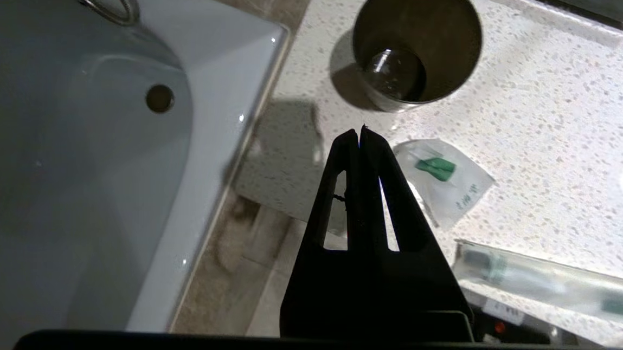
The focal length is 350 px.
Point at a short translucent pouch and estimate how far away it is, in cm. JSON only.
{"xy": [449, 180], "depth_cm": 29.1}
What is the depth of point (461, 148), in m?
0.317
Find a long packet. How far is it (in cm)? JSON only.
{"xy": [557, 285], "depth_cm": 30.2}
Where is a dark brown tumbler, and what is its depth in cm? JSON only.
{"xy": [416, 41], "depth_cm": 29.0}
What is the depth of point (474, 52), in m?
0.217
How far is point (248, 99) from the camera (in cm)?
56.1
